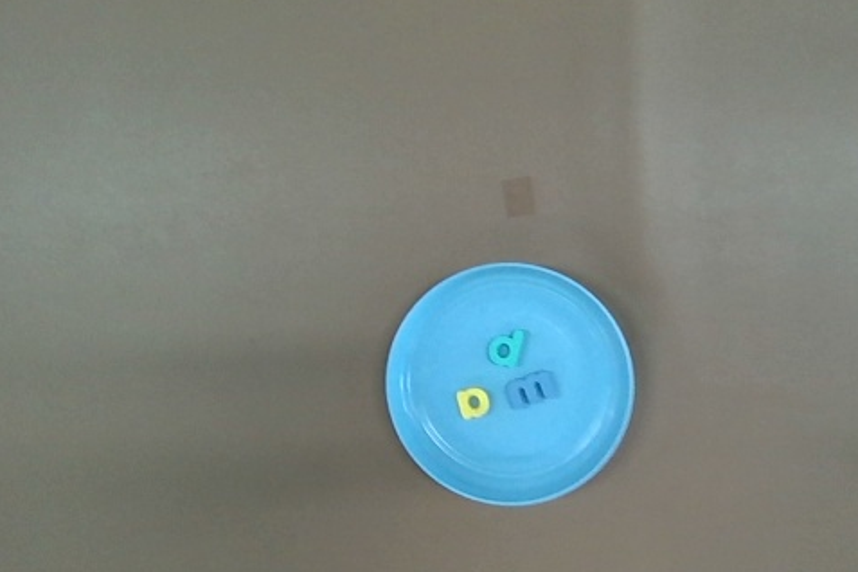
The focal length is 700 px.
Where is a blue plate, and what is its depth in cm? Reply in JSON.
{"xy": [511, 385], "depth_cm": 57.5}
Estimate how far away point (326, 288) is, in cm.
57.7
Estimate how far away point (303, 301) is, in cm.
57.9
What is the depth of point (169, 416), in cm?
59.8
